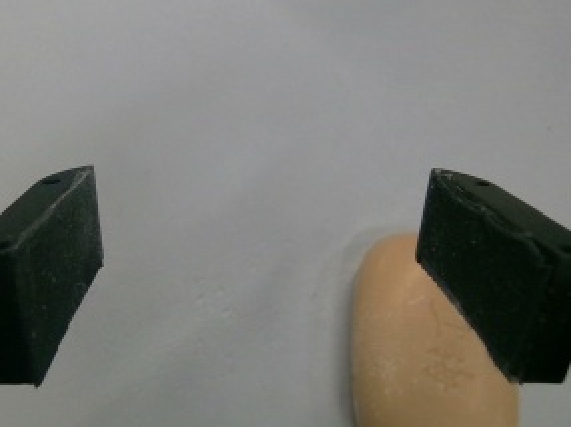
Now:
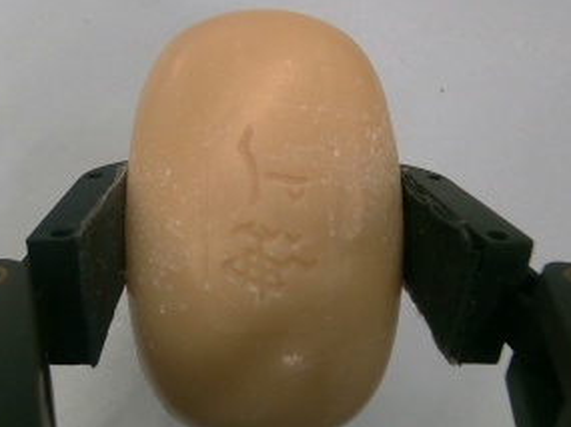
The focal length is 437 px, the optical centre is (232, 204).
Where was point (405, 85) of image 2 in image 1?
[522, 118]
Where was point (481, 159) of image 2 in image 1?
out of view
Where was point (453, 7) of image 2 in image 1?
[559, 75]
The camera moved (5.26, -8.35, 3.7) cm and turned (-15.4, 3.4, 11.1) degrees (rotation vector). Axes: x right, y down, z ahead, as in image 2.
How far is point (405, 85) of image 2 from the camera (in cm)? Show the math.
Match in image 1: (522, 118)
Lens distortion: small
With the camera's turn undone = (522, 118) rotated by (15.4, -3.4, -11.1) degrees = (481, -66)
Disparity in y = -66 - 85 = -151 px
Pixels from centre = -66 - 204 = -270 px
Depth = (focal length * move down - pixels from centre * move ahead) / disparity = (437 * (-8.35) - (-270) * 3.7) / (-151) = (-3648.95 - (-999)) / (-151) = -2649.95 / (-151) = 17.5 cm
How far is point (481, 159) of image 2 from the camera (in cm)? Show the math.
Match in image 1: out of view, so can't triangulate
Depth ~ 17.0 cm
